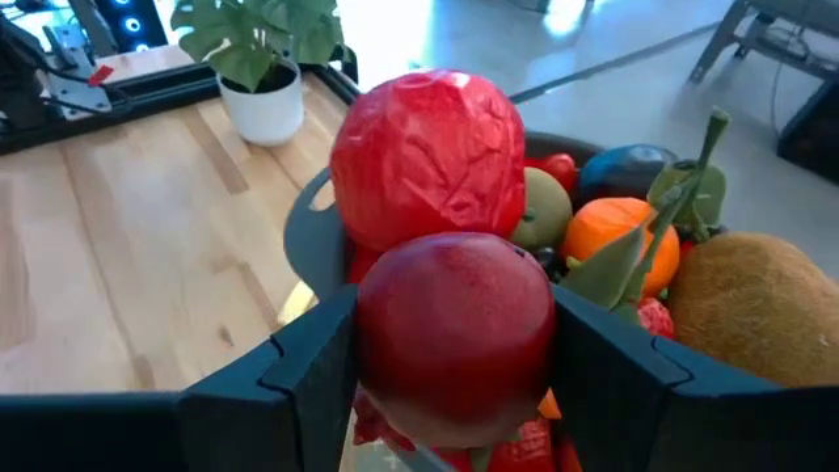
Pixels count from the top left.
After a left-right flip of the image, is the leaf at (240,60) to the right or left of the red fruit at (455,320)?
Right.
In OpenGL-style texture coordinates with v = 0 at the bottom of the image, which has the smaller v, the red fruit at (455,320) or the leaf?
The red fruit.
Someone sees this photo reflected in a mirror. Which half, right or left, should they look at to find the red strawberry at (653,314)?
Left.
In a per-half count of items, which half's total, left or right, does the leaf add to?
Left.
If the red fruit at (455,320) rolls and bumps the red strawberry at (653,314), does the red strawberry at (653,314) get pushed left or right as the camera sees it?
Right.
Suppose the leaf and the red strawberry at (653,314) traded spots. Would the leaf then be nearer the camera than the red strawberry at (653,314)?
Yes.
